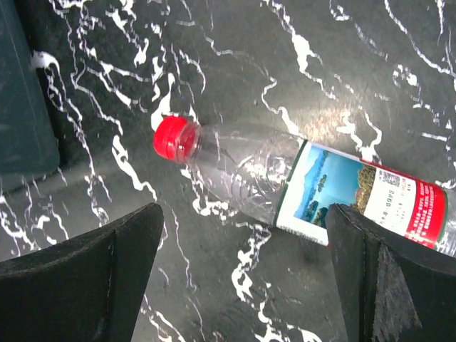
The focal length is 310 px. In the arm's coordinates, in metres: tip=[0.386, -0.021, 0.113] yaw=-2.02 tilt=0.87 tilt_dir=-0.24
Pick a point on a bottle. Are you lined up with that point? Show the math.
Bottle: pixel (279, 176)
Spot straight below the gripper: (262, 199)
Error right in the picture ≈ 0.011 m
Error up in the picture ≈ 0.014 m
Picture right, in the arm's axes = (cos(yaw), sin(yaw)) = (cos(-2.02), sin(-2.02)) = (-0.434, -0.901)
Picture up, in the arm's axes = (-sin(yaw), cos(yaw)) = (0.901, -0.434)
Move = error right × picture right + error up × picture up = 0.011 × (-0.434, -0.901) + 0.014 × (0.901, -0.434) = (0.008, -0.016) m
New position = tip + move = (0.386, -0.021) + (0.008, -0.016) = (0.394, -0.037) m
Distance to move = √(0.008² + (-0.016)²) = 0.018 m
Lined up (within 0.02 m)? 0.018 < 0.02, so yes
